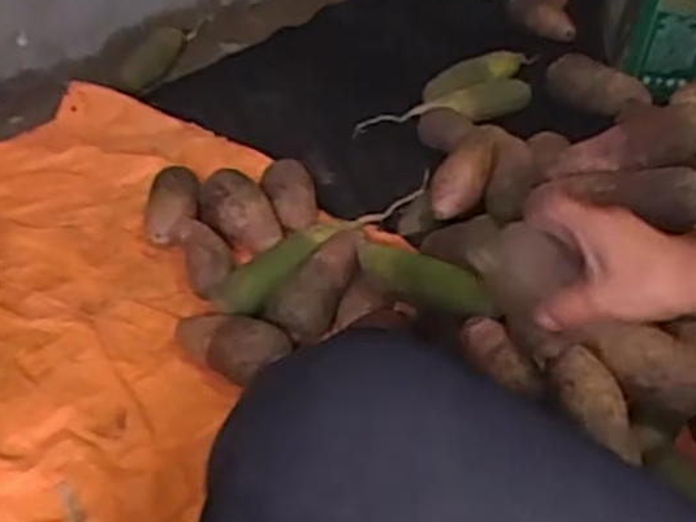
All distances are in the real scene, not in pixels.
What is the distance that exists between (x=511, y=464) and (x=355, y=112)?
1221mm

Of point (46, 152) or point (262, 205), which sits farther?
point (46, 152)

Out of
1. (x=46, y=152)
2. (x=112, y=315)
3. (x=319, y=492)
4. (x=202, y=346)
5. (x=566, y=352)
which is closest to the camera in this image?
(x=319, y=492)

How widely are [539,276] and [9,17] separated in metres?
1.030

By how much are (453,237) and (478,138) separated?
0.219 meters

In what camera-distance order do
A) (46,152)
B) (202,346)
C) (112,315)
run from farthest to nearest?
(46,152)
(112,315)
(202,346)

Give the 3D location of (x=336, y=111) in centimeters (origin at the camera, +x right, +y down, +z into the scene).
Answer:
(-2.1, -25.5, 146.5)

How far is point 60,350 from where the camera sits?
941mm

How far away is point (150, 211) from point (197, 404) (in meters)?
0.309

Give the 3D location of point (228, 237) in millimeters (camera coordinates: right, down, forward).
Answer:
(-153, -29, 1080)

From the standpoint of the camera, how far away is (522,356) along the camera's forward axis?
822 millimetres

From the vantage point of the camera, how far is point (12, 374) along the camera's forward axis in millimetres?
911

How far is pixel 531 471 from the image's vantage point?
0.307m

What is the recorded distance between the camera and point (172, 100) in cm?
141.7

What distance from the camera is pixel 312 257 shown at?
0.962 metres

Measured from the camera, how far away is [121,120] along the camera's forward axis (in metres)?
1.284

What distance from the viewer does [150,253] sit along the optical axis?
107.8cm

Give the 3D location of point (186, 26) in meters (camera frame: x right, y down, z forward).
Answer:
(-0.288, -0.416, 1.525)

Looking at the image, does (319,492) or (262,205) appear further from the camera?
(262,205)

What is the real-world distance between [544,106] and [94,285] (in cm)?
77.4

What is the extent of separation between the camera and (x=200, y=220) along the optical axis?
3.530ft

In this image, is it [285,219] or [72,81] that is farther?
[72,81]

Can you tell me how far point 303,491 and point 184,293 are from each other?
0.755 meters
